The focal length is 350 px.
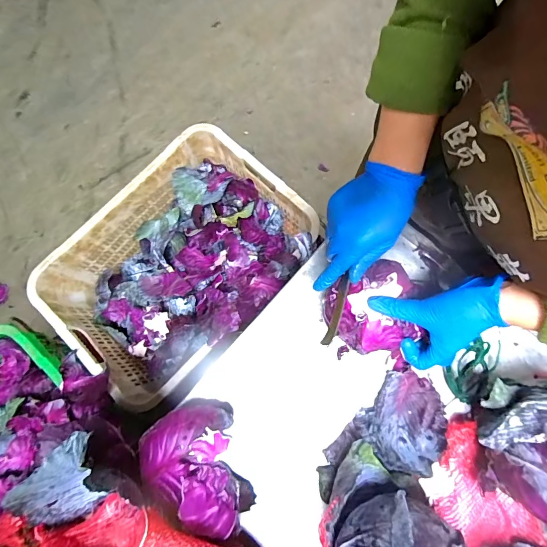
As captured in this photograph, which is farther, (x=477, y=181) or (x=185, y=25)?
(x=185, y=25)

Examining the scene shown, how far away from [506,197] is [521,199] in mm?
12

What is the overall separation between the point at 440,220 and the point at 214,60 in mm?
1559

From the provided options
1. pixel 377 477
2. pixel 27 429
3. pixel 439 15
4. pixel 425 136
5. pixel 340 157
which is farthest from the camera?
pixel 340 157

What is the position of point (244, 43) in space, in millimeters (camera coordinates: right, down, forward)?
(-132, -1058, 1618)

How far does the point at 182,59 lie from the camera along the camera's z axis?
1.514 metres

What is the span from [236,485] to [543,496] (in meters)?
0.356

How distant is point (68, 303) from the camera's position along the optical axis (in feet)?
2.870

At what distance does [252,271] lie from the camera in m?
0.894

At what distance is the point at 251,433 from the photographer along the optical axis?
0.645 meters

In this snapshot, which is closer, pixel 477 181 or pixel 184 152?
pixel 477 181

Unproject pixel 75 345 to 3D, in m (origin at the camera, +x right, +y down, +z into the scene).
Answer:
(-0.428, 0.156, 0.762)

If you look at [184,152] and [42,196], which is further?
[42,196]

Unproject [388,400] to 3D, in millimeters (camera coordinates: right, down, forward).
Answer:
(163, 179, 499)

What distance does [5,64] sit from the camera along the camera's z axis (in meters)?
1.667

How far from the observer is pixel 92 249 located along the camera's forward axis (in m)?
0.880

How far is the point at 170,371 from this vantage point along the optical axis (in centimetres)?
95.6

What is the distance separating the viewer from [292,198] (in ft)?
2.643

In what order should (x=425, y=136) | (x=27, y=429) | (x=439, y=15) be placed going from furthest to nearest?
(x=27, y=429)
(x=425, y=136)
(x=439, y=15)

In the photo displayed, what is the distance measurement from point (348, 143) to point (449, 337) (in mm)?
1281

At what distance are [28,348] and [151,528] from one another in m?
0.521

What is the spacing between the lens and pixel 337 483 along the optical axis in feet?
1.443

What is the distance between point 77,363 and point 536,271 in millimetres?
802
